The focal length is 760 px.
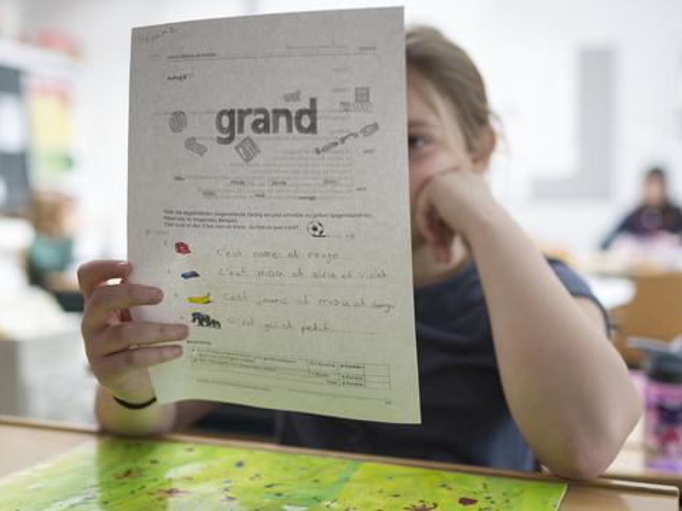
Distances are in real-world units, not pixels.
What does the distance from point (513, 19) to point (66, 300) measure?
3.98m

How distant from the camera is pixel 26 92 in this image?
19.0 feet

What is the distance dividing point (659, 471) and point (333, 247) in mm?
798

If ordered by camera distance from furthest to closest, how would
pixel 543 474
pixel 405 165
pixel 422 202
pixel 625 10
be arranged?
pixel 625 10, pixel 422 202, pixel 543 474, pixel 405 165

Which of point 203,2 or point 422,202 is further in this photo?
point 203,2

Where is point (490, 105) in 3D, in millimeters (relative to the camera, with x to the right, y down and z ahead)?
(233, -233, 1189)

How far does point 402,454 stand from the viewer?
994 millimetres

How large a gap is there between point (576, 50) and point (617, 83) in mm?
390

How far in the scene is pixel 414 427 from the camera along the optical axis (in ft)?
3.29

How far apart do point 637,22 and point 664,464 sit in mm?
5132

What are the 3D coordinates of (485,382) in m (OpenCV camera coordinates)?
(0.19, 0.17, 1.01)

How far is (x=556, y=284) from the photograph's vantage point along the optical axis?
0.86m

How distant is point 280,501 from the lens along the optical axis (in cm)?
69

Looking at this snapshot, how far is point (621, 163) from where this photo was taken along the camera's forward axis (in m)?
5.77

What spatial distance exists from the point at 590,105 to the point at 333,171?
5519 millimetres

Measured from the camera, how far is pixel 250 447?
2.79 ft

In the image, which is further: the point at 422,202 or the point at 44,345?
the point at 44,345

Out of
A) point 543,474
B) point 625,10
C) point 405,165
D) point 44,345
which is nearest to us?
point 405,165

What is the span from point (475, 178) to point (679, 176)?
5.30 metres

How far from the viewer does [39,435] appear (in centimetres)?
91

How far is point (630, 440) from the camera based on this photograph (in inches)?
53.0

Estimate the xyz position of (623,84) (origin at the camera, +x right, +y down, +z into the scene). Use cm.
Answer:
(210, -127, 569)

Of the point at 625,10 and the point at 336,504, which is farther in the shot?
the point at 625,10
